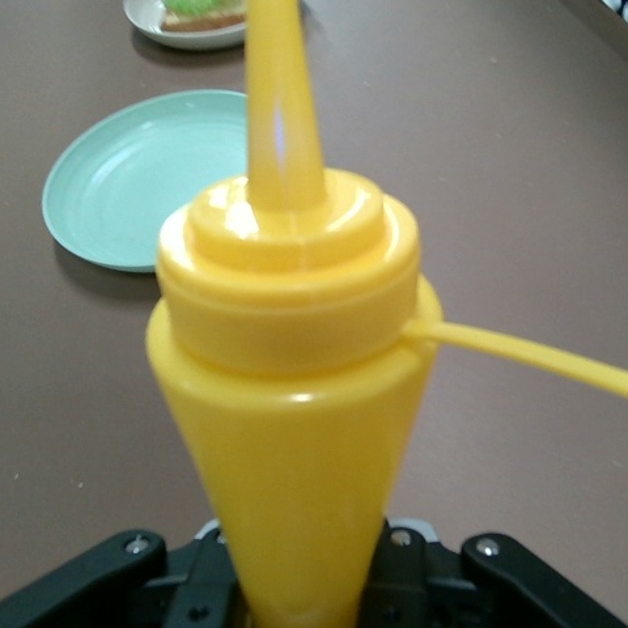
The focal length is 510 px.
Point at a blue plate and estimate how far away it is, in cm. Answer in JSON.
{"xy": [144, 160], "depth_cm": 42.4}
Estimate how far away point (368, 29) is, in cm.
52.9
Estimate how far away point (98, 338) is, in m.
0.333
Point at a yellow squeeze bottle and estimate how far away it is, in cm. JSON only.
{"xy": [289, 373], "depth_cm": 6.6}
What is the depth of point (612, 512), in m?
0.251
